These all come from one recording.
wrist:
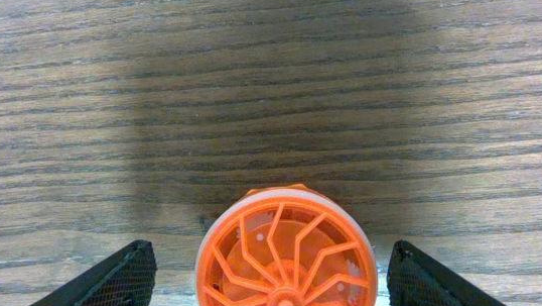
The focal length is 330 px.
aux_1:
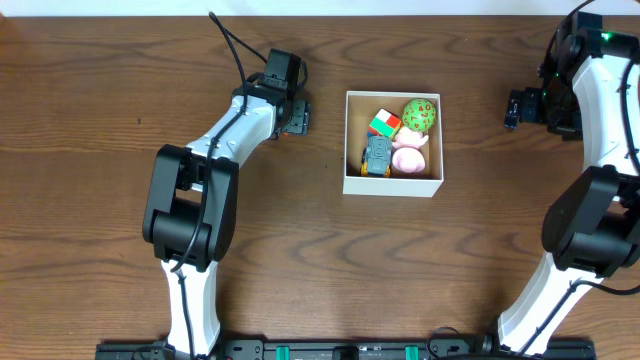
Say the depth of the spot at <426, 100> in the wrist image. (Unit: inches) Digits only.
4
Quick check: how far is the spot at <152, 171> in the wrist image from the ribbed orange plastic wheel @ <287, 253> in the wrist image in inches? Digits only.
2
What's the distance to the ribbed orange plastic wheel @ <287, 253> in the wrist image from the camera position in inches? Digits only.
4
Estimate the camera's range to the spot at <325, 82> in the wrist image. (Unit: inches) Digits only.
4
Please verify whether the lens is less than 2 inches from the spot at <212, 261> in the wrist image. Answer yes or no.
No.
